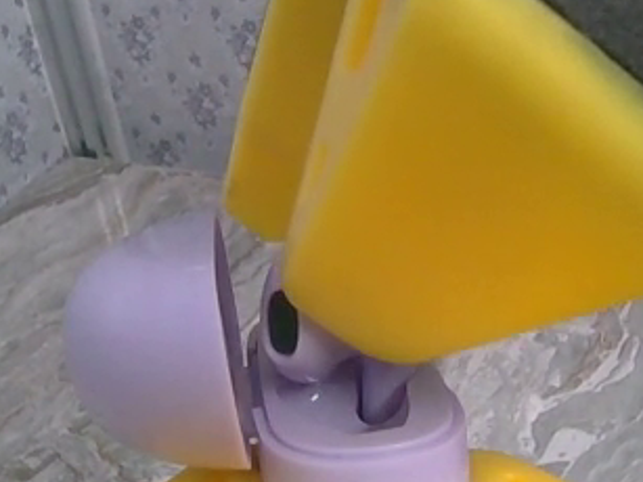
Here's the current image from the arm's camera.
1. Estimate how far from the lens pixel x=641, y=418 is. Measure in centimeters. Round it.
Close to 46 cm.
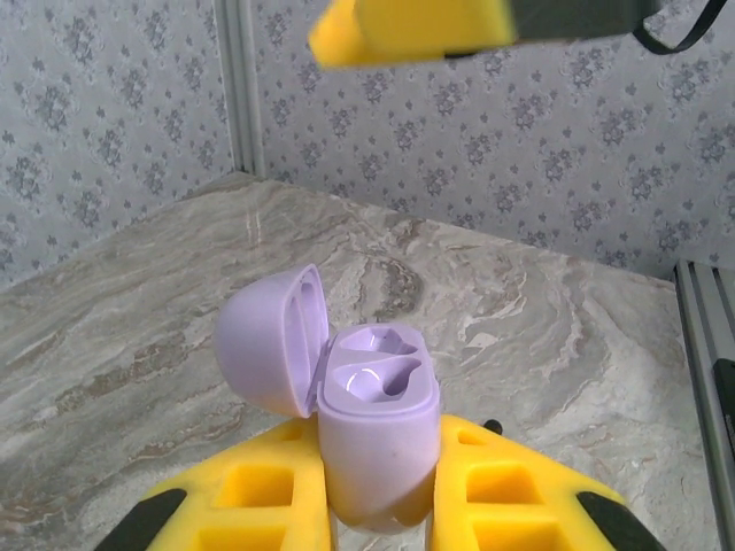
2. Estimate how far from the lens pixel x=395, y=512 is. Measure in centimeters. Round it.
Close to 7 cm.
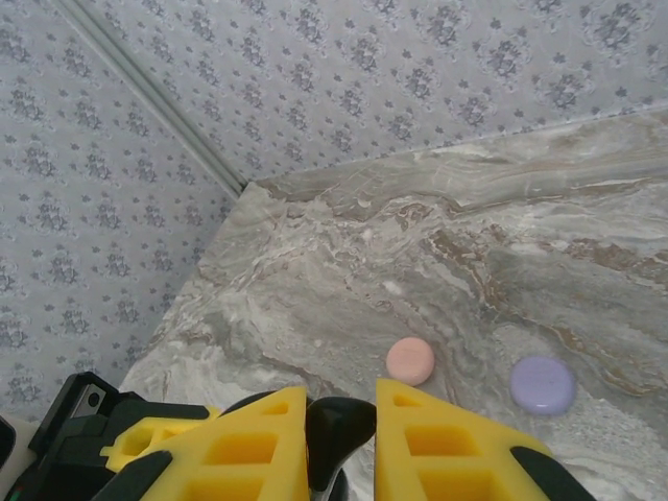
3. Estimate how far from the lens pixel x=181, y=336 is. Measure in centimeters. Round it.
Close to 66 cm.
